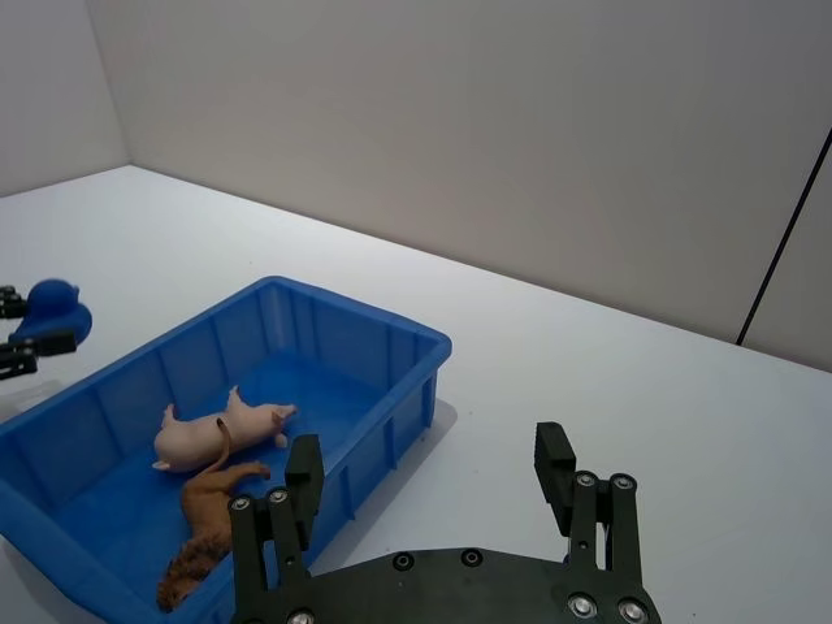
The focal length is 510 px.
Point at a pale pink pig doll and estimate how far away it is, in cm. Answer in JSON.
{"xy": [189, 445], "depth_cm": 32.6}
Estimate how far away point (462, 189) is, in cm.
56.3
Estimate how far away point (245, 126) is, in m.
0.694
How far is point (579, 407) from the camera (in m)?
0.407
